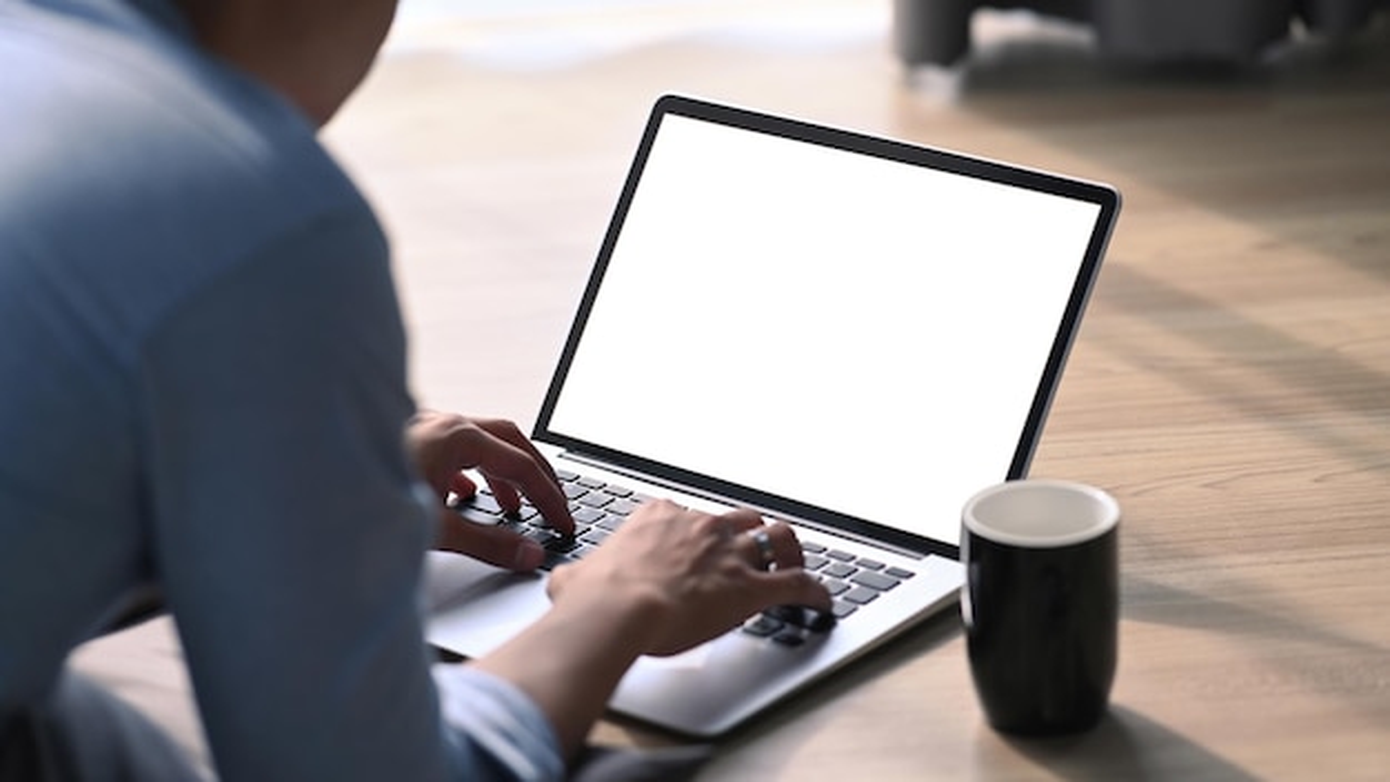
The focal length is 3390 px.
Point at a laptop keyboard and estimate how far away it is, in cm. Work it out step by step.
Position in the image: (620, 503)
Edges: (456, 498), (873, 600)
Span in pixels = sqrt((873 - 456)^2 + (600 - 498)^2) = 429 px
Real span ≈ 22.3 cm
Depth = focal length * real span / span in pixels = 3390 * 22.3 / 429 = 176.2 cm
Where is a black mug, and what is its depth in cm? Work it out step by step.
Position in the image: (1042, 603)
Edges: (1040, 480), (1044, 734)
Span in pixels = sqrt((1044 - 1040)^2 + (734 - 480)^2) = 254 px
Real span ≈ 12.0 cm
Depth = focal length * real span / span in pixels = 3390 * 12.0 / 254 = 160.2 cm
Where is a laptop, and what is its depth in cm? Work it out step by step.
Position in the image: (800, 383)
Edges: (474, 656), (1000, 163)
Span in pixels = sqrt((1000 - 474)^2 + (656 - 163)^2) = 721 px
Real span ≈ 39.1 cm
Depth = focal length * real span / span in pixels = 3390 * 39.1 / 721 = 183.8 cm
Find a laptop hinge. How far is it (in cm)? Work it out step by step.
Position in the image: (742, 503)
Edges: (560, 454), (924, 556)
Span in pixels = sqrt((924 - 560)^2 + (556 - 454)^2) = 378 px
Real span ≈ 20.1 cm
Depth = focal length * real span / span in pixels = 3390 * 20.1 / 378 = 180.3 cm
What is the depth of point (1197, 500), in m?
1.872
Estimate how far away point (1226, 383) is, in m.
2.079
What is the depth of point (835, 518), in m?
1.800
